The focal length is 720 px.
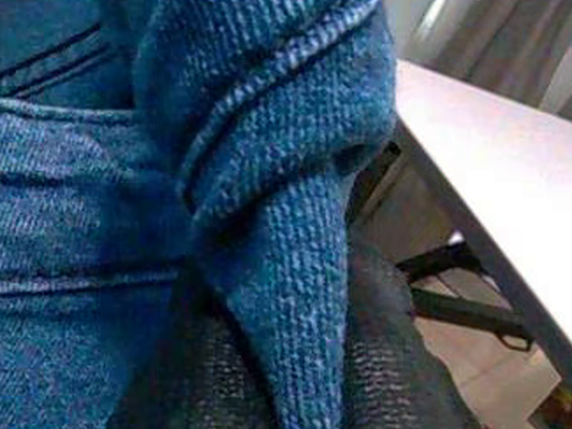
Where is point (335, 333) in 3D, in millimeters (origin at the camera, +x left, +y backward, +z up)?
(-4, -63, -10)

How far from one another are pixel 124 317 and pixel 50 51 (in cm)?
4.5

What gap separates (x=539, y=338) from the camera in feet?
1.315

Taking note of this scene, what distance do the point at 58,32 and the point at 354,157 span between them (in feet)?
0.211

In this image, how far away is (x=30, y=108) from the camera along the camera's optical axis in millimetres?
87

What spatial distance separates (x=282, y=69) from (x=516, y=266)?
1.283 ft

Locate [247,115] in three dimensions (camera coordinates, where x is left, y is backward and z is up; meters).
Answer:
(0.004, -0.065, 0.009)

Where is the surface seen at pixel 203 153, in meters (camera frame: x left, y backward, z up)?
(0.008, -0.068, 0.006)

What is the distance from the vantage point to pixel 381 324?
0.067 metres

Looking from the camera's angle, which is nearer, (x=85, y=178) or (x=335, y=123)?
(x=335, y=123)

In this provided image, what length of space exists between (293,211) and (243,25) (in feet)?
0.059

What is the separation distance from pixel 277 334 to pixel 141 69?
0.032 m

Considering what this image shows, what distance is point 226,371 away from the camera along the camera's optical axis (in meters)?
0.063

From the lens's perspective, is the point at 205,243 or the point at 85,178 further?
the point at 85,178

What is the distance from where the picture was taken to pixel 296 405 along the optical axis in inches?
2.42

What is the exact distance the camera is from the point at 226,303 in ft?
0.221

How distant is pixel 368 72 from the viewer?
6.8 centimetres

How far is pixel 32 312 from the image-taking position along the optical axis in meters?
0.096

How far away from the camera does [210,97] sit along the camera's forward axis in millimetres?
67
